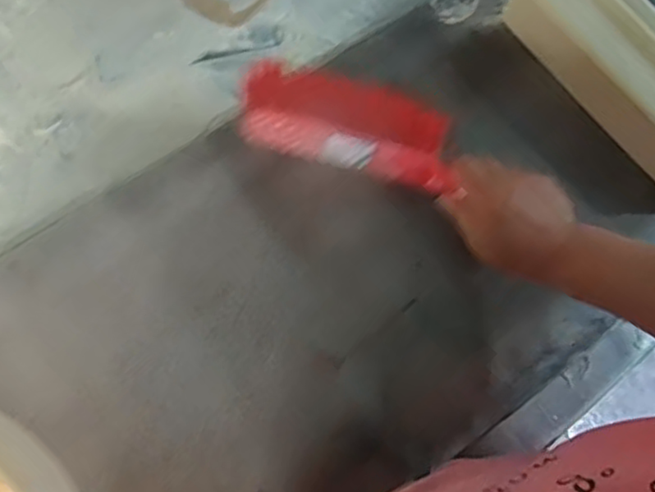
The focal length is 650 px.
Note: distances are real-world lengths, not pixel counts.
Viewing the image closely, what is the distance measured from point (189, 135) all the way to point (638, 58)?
414 mm

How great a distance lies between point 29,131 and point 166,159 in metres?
0.139

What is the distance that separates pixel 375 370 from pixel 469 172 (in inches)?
7.35

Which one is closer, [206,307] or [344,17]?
[206,307]

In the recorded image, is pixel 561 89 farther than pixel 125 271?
Yes

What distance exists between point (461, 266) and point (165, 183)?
0.277m

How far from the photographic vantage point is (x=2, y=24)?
0.635 metres

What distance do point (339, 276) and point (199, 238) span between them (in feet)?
0.425

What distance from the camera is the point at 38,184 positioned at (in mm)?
603

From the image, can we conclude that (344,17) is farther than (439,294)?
Yes

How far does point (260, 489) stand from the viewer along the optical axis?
1.772 feet

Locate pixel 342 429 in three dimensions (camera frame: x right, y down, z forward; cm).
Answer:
(1.2, 15.1, 55.3)

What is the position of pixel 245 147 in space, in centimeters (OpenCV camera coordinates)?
(-7.6, -9.2, 60.4)

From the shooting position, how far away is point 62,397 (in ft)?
1.755

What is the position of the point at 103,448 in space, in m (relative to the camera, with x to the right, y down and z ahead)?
(-0.179, 0.161, 0.531)

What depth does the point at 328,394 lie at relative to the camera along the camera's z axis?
0.560 m

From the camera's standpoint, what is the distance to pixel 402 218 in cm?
58.3

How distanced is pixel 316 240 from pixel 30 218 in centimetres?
25.9

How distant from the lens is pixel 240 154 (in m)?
0.603

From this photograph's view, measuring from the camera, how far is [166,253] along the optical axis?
57.9cm

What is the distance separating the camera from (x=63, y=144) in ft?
2.015
